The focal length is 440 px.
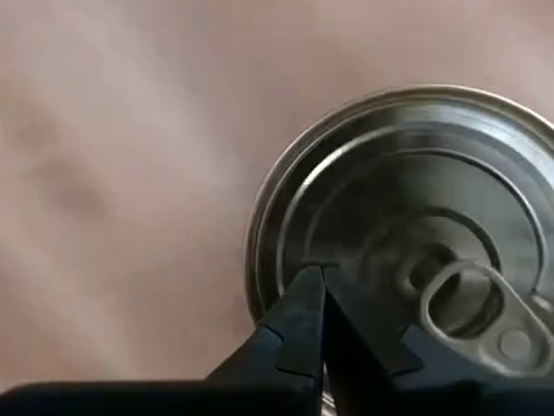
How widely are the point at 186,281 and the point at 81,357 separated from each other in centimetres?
4.7

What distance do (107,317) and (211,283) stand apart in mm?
39

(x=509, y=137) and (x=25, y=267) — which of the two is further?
(x=25, y=267)

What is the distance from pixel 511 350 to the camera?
0.421 ft

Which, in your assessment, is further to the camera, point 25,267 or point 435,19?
point 25,267

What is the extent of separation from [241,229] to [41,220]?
0.07 meters

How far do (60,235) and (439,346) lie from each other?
12.7 cm

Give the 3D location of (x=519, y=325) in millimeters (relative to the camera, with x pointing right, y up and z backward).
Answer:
(72, -35, -128)

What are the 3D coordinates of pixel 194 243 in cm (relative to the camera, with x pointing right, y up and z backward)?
(-2.6, -1.1, -14.1)

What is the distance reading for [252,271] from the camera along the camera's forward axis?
0.14 metres

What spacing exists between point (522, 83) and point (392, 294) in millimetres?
72

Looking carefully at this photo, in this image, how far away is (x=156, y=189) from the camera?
5.55 inches

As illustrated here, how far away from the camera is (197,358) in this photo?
0.477 ft

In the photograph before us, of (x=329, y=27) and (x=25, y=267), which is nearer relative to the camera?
(x=329, y=27)

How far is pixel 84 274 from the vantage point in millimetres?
147

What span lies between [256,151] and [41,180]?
0.07m

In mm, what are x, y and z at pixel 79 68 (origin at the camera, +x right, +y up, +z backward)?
(-63, 44, -140)

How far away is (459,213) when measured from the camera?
130mm

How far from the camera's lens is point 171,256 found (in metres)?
0.14

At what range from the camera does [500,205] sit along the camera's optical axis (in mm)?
129

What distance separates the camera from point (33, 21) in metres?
0.14
